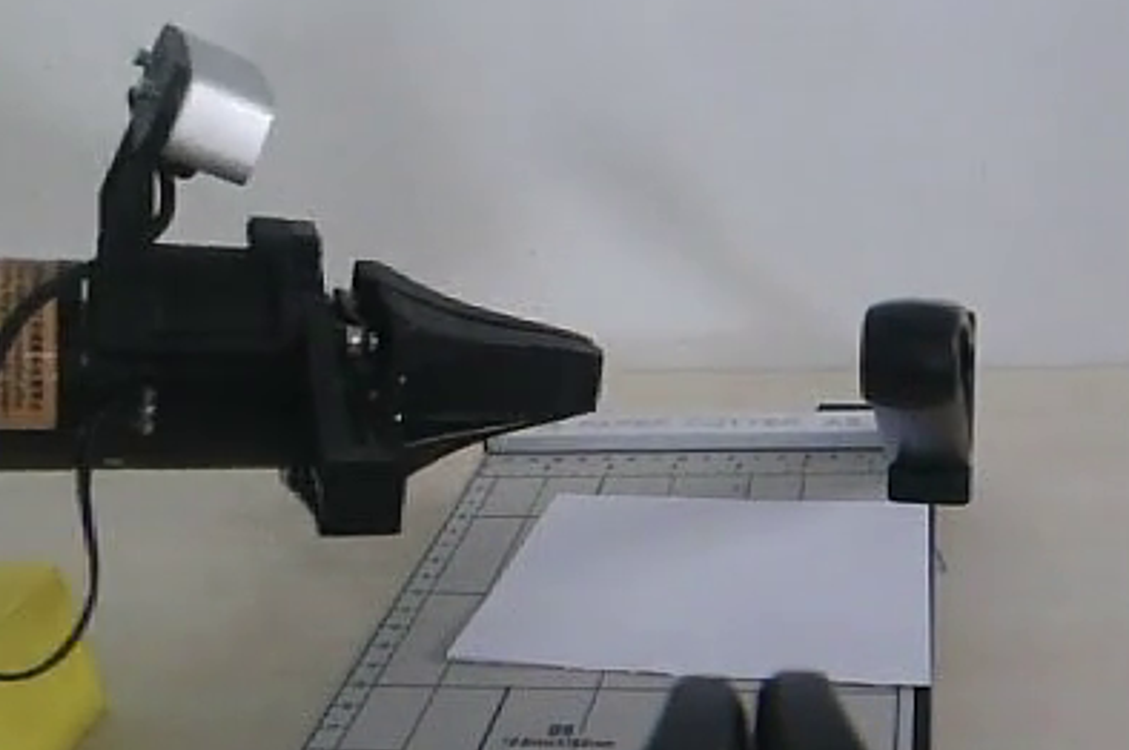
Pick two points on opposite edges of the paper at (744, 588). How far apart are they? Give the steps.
Actual size ~ 14.4 cm
Endpoints: (499, 582), (928, 594)
Size in pixels = sqrt((928 - 499)**2 + (594 - 582)**2) = 429 px
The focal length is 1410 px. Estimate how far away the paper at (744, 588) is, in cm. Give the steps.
Depth = focal length * actual size / size in pixels = 1410 * 14.4 / 429 = 47.3 cm
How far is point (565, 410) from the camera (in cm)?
41.1
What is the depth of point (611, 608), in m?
0.457
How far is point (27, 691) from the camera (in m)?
0.448
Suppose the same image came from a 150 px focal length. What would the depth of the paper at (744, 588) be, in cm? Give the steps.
Depth = focal length * actual size / size in pixels = 150 * 14.4 / 429 = 5.0 cm
